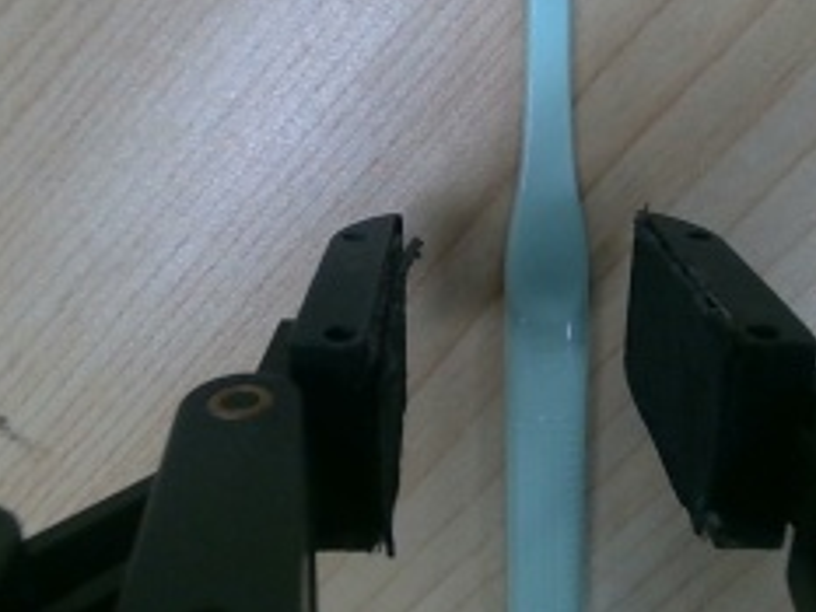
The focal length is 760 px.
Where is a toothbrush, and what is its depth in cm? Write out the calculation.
Location: (548, 271)
Endpoints: (509, 234), (586, 234)
Apparent span = 586 - 509 = 77 px
Real span ~ 1.1 cm
Depth = focal length * real span / apparent span = 760 * 1.1 / 77 = 10.9 cm
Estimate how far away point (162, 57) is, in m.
0.12
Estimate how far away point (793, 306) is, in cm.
11.5
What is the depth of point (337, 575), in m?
0.14
